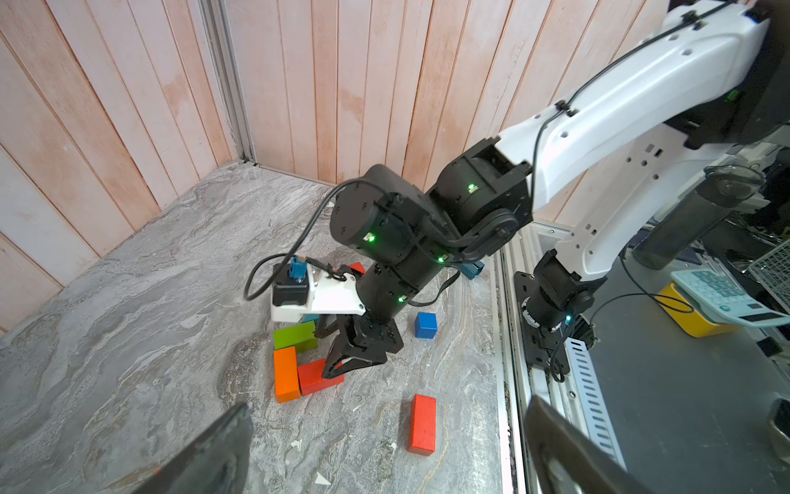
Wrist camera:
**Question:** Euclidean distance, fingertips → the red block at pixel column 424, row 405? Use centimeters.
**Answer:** 30.8 cm.

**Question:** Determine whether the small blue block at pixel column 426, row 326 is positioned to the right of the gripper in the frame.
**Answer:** Yep.

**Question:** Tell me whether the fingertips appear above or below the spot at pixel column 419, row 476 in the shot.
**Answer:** Above.

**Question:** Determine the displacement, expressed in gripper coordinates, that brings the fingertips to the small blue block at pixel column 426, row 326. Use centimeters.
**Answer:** Right by 6.3 cm / down by 21.4 cm / forward by 28.6 cm.

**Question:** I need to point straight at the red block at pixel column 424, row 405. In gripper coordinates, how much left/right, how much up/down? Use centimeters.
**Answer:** Right by 4.8 cm / down by 24.6 cm.

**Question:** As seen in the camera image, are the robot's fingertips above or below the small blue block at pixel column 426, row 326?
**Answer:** Below.

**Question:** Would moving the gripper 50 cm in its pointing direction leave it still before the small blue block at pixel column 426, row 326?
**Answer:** Nope.

